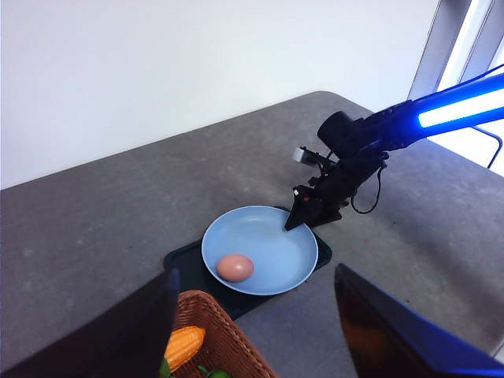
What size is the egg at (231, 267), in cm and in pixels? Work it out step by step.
True size ≈ 5.9 cm
Edges: (216, 267), (253, 267)
Size in the image = 253 - 216 = 37 px
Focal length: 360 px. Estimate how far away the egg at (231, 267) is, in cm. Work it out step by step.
Depth = focal length · true size / size in the image = 360 · 5.9 / 37 = 57.4 cm
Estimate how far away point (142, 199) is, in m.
0.74
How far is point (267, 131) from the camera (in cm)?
100.1
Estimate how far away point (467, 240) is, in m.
0.72
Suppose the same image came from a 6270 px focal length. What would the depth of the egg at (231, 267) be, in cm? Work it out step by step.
Depth = focal length · true size / size in the image = 6270 · 5.9 / 37 = 999.8 cm
